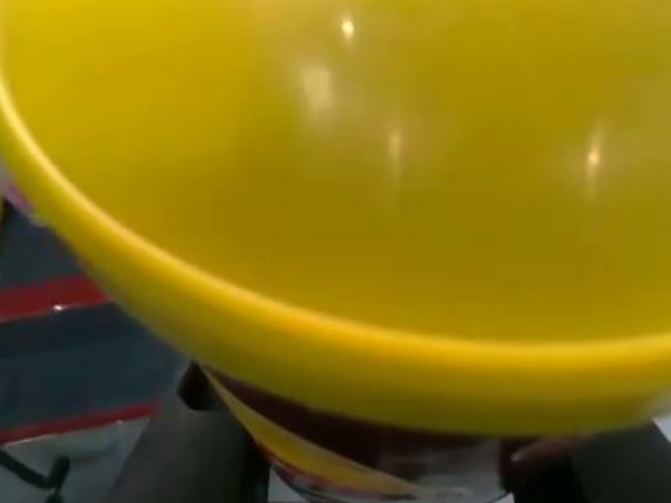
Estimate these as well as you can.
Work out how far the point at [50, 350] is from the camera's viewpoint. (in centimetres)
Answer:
Somewhere near 96.9 centimetres.
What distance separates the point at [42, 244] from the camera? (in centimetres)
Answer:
Somewhere near 62.4 centimetres.
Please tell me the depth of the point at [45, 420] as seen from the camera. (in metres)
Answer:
The point at [45, 420] sits about 0.931 metres away.
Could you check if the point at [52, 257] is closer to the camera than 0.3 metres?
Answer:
no
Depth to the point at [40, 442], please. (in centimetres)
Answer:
Maybe 100.2 centimetres.
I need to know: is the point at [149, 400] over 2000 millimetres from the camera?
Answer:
no
